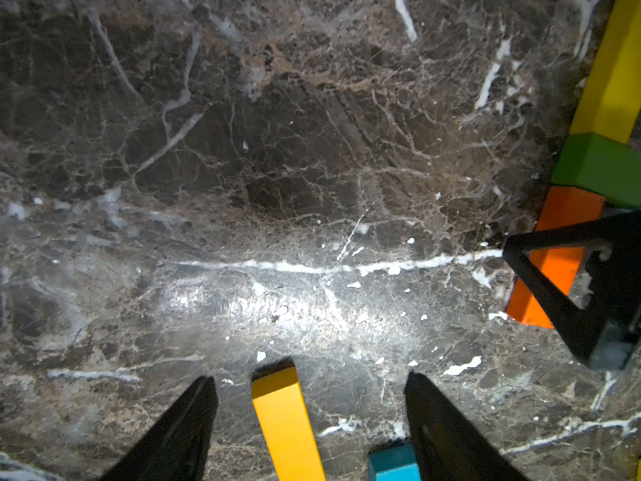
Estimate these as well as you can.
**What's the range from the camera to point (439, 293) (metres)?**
0.189

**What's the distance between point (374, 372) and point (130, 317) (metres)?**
0.157

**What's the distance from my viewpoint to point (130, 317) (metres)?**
0.147

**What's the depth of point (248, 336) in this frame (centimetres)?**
16.6

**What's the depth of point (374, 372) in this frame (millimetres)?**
192

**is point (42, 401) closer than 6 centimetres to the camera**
No

